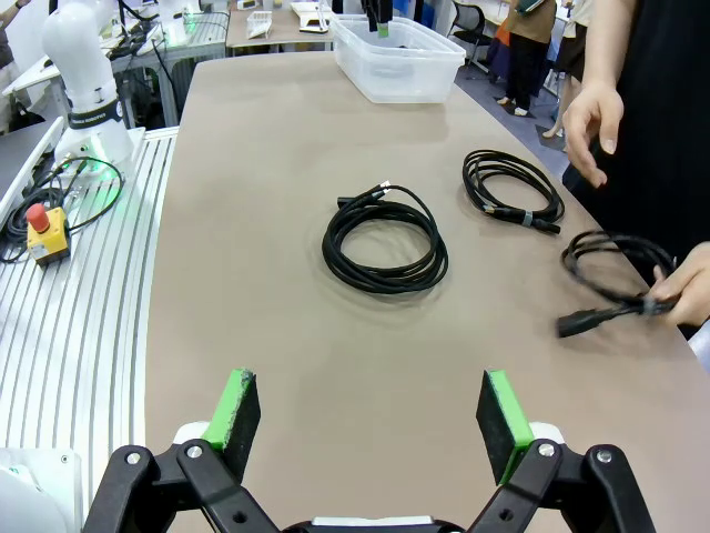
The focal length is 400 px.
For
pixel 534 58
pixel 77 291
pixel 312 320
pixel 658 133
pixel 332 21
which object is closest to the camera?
pixel 312 320

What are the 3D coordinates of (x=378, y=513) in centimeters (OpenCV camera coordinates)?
(1.6, 17.1, 25.4)

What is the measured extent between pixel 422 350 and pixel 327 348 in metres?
0.09

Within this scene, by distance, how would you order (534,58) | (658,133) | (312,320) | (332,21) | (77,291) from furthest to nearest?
(534,58)
(332,21)
(77,291)
(658,133)
(312,320)

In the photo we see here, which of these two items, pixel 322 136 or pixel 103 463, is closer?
pixel 103 463

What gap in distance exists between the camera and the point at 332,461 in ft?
0.92

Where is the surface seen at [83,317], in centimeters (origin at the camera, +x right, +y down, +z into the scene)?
(-41.7, 6.2, 51.2)

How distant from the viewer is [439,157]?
59.4 cm

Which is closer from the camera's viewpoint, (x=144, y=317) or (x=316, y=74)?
(x=144, y=317)

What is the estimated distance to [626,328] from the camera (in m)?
0.39

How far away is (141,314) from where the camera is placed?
52.6 centimetres

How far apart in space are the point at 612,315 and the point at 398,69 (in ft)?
1.78

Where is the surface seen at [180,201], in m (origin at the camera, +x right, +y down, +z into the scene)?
(-0.227, -0.097, 0.477)

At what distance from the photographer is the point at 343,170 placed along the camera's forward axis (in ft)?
1.78

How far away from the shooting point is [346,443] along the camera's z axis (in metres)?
0.29

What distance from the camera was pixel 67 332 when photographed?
1.605 ft

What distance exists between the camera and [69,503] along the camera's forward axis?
1.047ft

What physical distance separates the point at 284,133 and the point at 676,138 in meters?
0.60

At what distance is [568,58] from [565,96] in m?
0.30

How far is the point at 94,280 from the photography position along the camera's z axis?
562 mm

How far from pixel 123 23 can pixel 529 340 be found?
99.25 inches

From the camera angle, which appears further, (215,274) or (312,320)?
(215,274)

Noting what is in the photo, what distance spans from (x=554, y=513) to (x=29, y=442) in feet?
1.97
